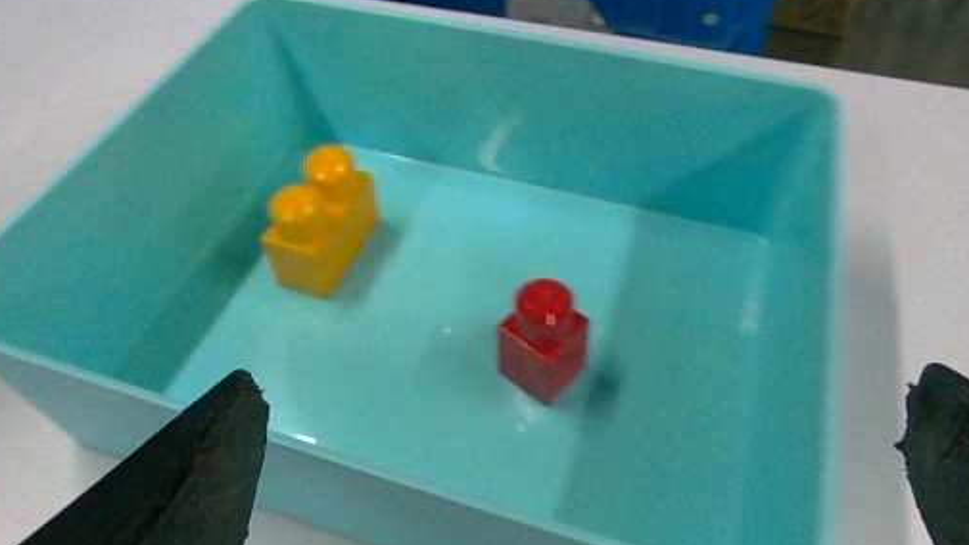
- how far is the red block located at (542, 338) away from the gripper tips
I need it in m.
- 0.237 m.
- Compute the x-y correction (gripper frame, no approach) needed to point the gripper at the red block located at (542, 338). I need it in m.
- Right: 0.003 m, then down: 0.148 m.
